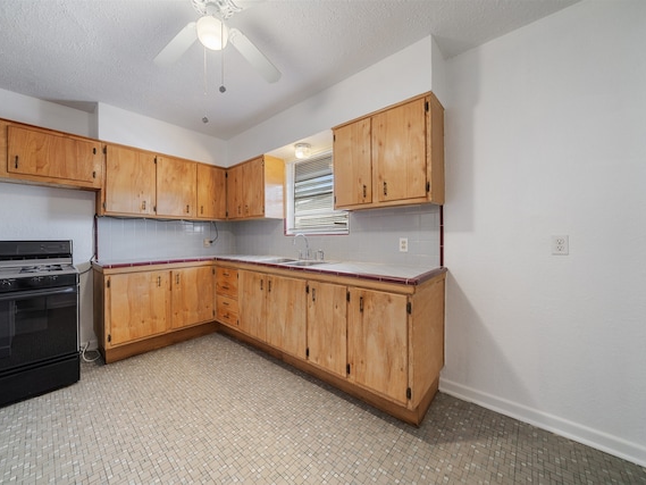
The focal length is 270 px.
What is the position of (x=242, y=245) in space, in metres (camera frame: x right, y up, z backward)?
(-1.21, -0.05, -3.94)

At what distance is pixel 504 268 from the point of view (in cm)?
192

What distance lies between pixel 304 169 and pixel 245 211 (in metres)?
0.91

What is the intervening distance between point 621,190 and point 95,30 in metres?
3.41

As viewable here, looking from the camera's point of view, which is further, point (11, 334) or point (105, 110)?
point (105, 110)

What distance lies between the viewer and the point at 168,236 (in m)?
3.39

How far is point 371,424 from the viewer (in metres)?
1.75

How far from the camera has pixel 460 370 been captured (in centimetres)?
209

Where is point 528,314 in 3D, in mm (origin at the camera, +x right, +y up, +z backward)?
(1351, -472, -1844)

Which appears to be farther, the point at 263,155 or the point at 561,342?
the point at 263,155

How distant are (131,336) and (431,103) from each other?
3.26 meters

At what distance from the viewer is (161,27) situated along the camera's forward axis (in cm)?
178

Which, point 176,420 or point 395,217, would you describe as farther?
point 395,217

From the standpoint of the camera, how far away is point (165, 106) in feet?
9.33

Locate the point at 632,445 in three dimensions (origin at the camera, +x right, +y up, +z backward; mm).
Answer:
(1687, -1110, -1550)

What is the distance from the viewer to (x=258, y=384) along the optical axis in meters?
2.15

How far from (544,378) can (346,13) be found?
2654 mm

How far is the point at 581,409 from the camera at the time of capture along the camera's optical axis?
1.68m

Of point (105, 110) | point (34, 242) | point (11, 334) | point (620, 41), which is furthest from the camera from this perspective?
point (105, 110)

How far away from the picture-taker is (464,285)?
2.07 metres

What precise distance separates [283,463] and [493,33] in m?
2.99

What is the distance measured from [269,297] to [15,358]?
1.87 m

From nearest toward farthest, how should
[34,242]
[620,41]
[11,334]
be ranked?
[620,41], [11,334], [34,242]
